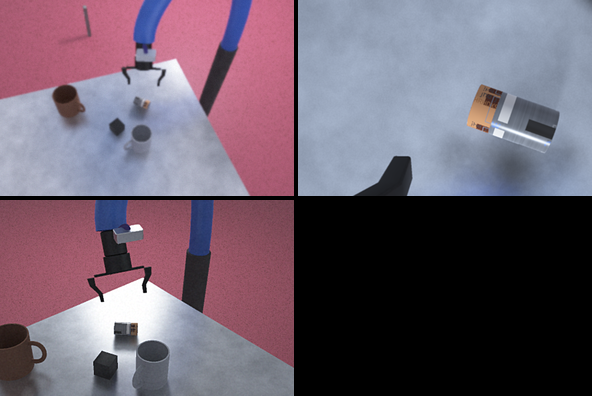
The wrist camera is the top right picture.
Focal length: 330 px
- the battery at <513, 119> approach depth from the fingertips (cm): 6.8
